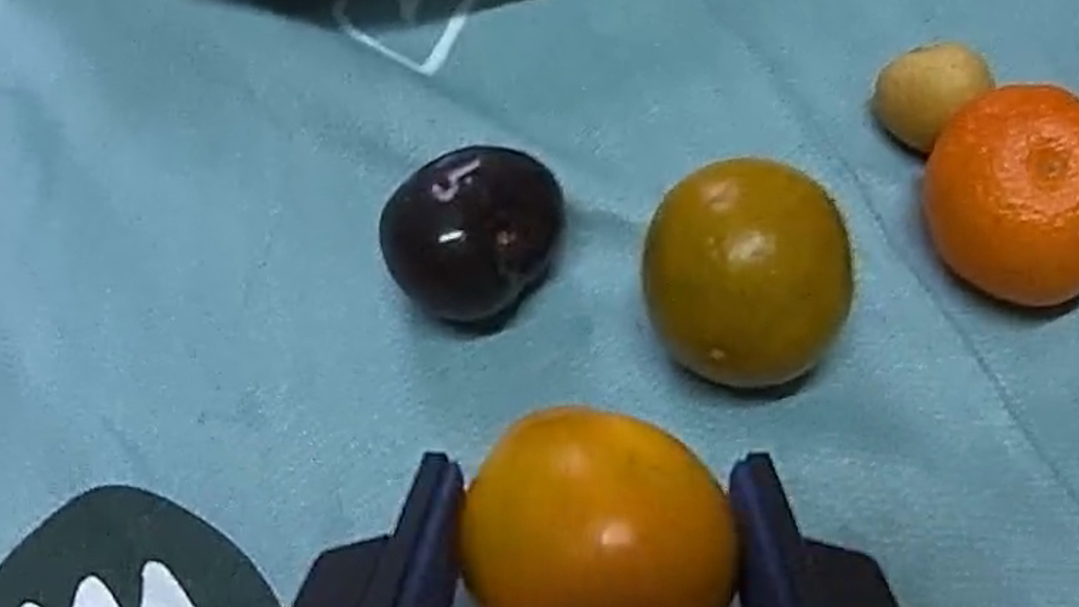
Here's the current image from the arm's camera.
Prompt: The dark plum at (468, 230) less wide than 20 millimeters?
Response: No.

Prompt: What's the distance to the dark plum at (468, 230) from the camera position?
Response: ~15.6 centimeters.

